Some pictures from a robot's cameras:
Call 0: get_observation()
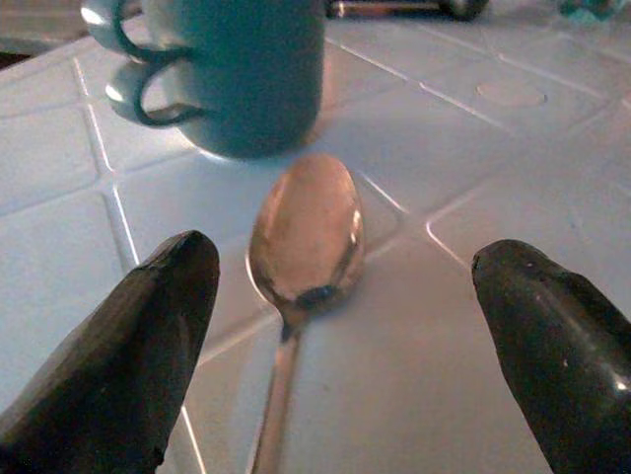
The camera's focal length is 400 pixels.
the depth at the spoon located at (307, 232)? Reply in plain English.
Relative to the camera, the spoon located at (307, 232) sits at a depth of 137 mm.
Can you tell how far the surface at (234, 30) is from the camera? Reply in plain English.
The distance between the lens and the surface at (234, 30) is 139 mm.
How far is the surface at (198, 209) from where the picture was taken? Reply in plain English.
The surface at (198, 209) is at a depth of 153 mm.
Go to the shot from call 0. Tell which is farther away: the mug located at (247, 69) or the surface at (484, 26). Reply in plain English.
Between the mug located at (247, 69) and the surface at (484, 26), the one lying at greater depth is the surface at (484, 26).
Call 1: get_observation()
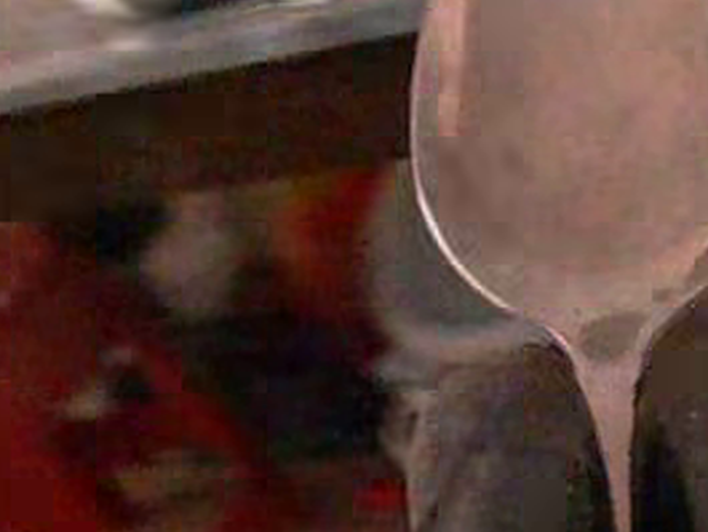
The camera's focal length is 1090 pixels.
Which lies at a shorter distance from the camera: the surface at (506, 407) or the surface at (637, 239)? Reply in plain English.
Of the surface at (506, 407) and the surface at (637, 239), the shallower in depth is the surface at (506, 407).
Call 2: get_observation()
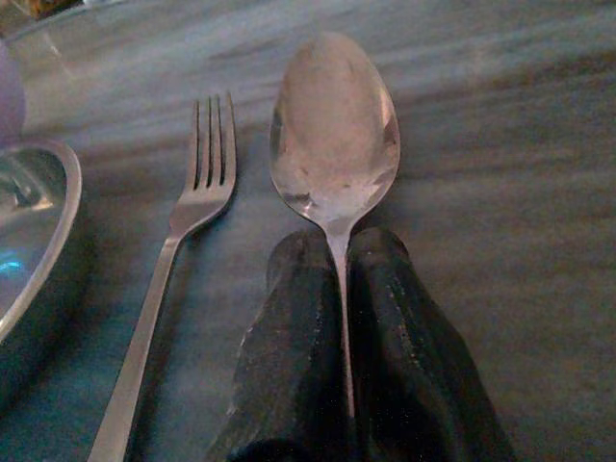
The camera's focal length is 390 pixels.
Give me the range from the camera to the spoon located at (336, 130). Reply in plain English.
Seen from the camera, the spoon located at (336, 130) lies at a depth of 123 mm.
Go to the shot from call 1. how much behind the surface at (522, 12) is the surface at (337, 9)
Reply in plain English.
Subtracting the depth of the surface at (522, 12) from that of the surface at (337, 9) gives 409 mm.
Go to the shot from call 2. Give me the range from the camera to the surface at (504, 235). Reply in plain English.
In camera coordinates, the surface at (504, 235) has a depth of 97 mm.
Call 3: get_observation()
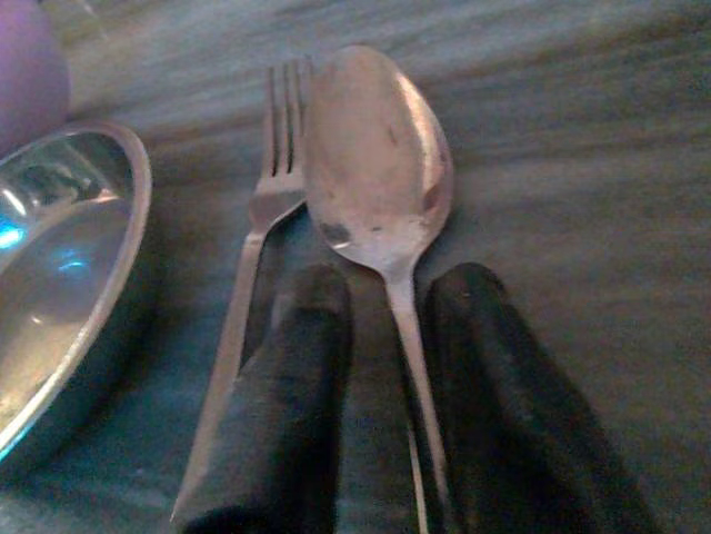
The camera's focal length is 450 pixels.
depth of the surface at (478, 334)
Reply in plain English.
Along the camera's viewing axis, the surface at (478, 334) is 76 mm out.
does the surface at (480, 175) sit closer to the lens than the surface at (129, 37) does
Yes.
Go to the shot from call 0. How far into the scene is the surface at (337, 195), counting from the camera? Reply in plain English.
The range from the camera to the surface at (337, 195) is 153 mm.
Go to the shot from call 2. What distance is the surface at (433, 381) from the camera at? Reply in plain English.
Measured from the camera, the surface at (433, 381) is 59 mm away.
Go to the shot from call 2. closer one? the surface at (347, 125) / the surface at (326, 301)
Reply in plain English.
Of the two, the surface at (347, 125) and the surface at (326, 301), the one nearest the camera is the surface at (326, 301).
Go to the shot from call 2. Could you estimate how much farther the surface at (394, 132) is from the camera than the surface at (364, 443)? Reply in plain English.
Relative to the surface at (364, 443), the surface at (394, 132) is further back by 53 mm.
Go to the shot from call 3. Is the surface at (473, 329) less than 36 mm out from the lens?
No.
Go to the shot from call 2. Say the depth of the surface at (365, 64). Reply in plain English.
The surface at (365, 64) has a depth from the camera of 124 mm.
